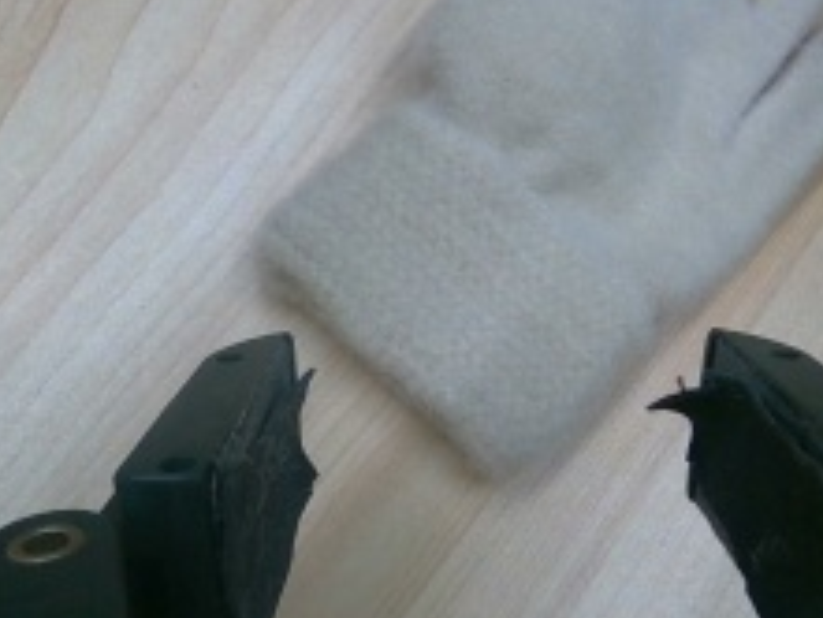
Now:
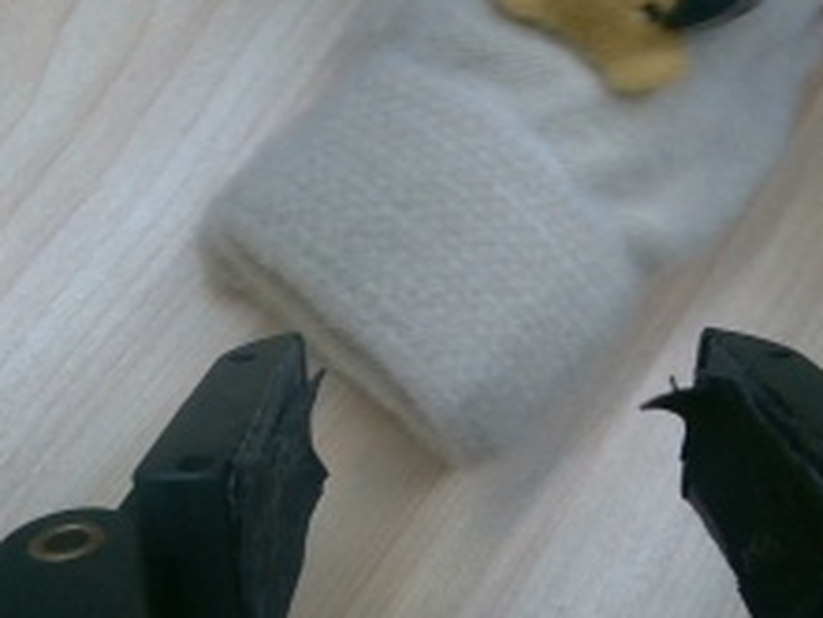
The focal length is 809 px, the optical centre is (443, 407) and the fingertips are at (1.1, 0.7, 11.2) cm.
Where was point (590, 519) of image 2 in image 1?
[642, 548]
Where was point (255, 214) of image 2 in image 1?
[292, 240]
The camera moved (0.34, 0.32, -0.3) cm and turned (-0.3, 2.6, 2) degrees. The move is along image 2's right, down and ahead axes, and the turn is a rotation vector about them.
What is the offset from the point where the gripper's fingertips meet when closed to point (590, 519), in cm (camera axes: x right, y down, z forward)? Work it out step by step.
Match in image 1: (642, 548)
Lens distortion: small
With the camera's turn undone = (642, 548) rotated by (0.3, -2.6, -2) degrees = (608, 536)
Parallax in x = 608 - 590 = 18 px
Pixels from centre = 608 - 443 = 165 px
Depth = (focal length * move right - pixels from centre * move ahead) / parallax = (809 * 0.34 - 165 * (-0.3)) / 18 = (275.06 - (-49.5)) / 18 = 324.56 / 18 = 18.0 cm
Right of the camera = (x - centre x) * depth / focal length = (590 - 443) * 18.0 / 809 = 3.3 cm
Down from the camera = (y - centre y) * depth / focal length = (519 - 407) * 18.0 / 809 = 2.5 cm
Offset = (right, down, depth) - fingertips = (3.3, 2.5, 18.0) - (1.1, 0.7, 11.2) = (2.2, 1.8, 6.8) cm
Would closing now pinch that exact spot? no
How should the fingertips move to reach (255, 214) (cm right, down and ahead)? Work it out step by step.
Match in image 1: (292, 240)
Lens distortion: too large to triangulate
Estimated depth ~ 15.9 cm
Right of the camera = (x - centre x) * depth / focal length = (255 - 443) * 15.9 / 809 = -3.7 cm
Down from the camera = (y - centre y) * depth / focal length = (214 - 407) * 15.9 / 809 = -3.8 cm
Offset = (right, down, depth) - fingertips = (-3.7, -3.8, 15.9) - (1.1, 0.7, 11.2) = (-4.8, -4.5, 4.7) cm
Would closing now pinch that exact spot? no
